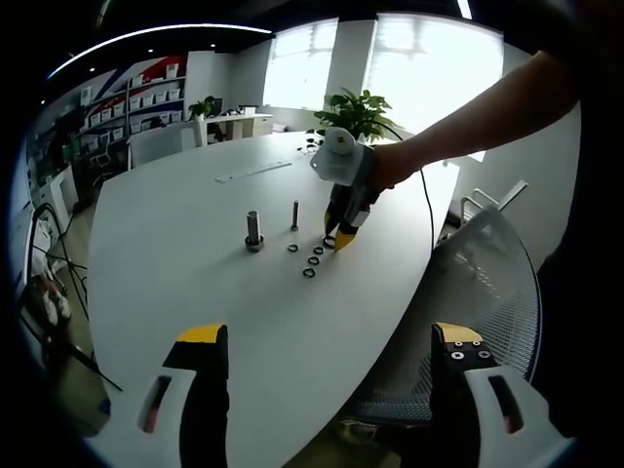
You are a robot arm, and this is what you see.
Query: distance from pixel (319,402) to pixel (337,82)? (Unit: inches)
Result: I'd say 141.4 inches.
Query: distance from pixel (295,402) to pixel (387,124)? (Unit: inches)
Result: I'd say 45.8 inches.
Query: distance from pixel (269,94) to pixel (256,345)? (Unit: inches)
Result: I'd say 184.3 inches.
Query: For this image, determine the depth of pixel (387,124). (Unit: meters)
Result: Looks like 0.940 meters.
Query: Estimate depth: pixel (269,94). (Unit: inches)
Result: I'd estimate 137.1 inches.
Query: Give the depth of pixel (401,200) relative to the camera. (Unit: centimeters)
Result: Close to 62.9 centimeters.
